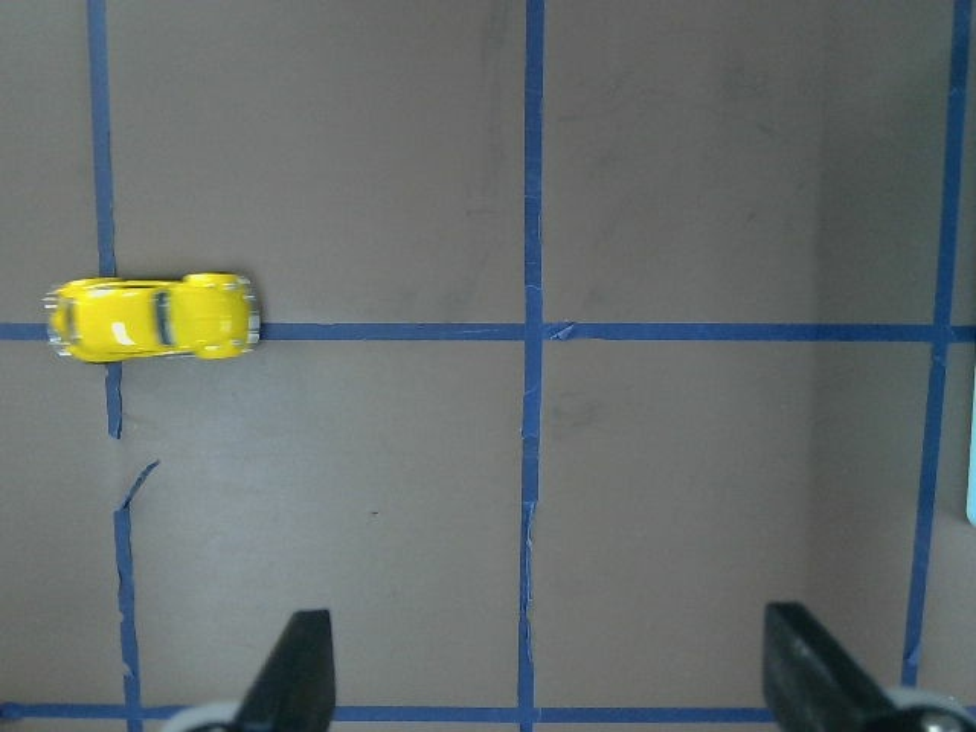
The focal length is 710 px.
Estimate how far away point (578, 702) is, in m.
0.447
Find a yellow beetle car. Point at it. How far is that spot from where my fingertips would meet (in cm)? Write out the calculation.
Where the fingertips would meet: at (543, 621), depth ~ 16.0 cm
Yellow beetle car: at (102, 319), depth ~ 38.7 cm
Forward = object depth - fingertip depth = 38.7 - 16.0 = 22.7 cm
Right of the fingertips ~ -22.4 cm
Down from the fingertips ~ -8.3 cm
Distance = sqrt(forward**2 + right**2 + down**2) = sqrt(22.7**2 + (-22.4)**2 + (-8.3)**2) = 33.0 cm
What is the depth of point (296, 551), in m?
0.434
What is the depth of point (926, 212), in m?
0.405
